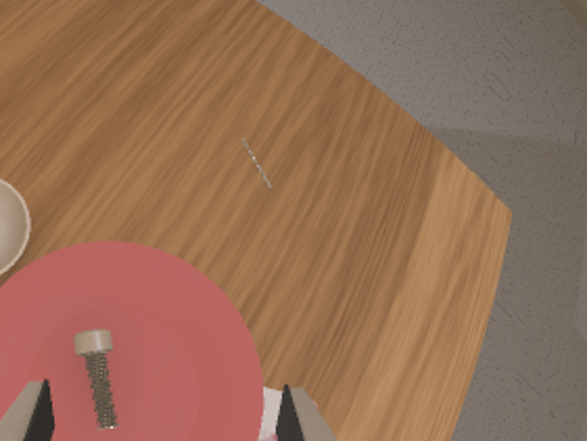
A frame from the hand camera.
[request] What's the camera depth reading for the spot at (565, 416)? Report lengths in meters. No need to be exact.
[reply] 1.98 m
[request] Check if the plate seen at (155, 381) is closer to camera than the spot at (477, 235). (Y/N)
[reply] Y
[request] The spot at (452, 289) closer than the bolt seen at (97, 368)? (Y/N)
[reply] N
[request] Which is the more faraway one, the spot at (280, 103) or the spot at (47, 243)?
[reply] the spot at (280, 103)
[request] What's the camera's distance to the spot at (370, 416)? Report lengths in meters. No need to be exact.
[reply] 0.50 m
[request] How far is the spot at (232, 67) from where the picture was taken? Report lengths in meters. No need to be exact.
[reply] 0.57 m
